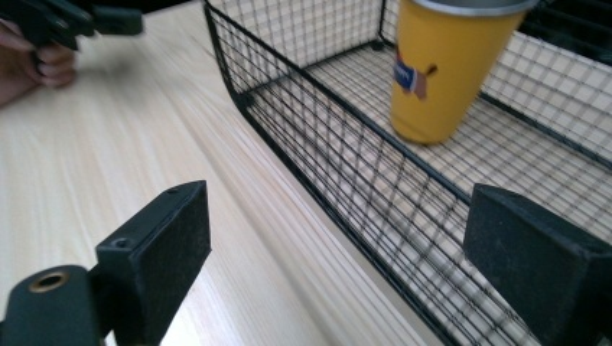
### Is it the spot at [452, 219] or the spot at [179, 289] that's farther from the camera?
spot at [452, 219]

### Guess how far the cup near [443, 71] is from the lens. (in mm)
206

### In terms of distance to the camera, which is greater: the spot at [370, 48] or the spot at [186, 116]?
spot at [370, 48]

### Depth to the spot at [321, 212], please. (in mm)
234

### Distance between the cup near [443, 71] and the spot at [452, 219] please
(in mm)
102

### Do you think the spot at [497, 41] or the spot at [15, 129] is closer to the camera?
spot at [497, 41]

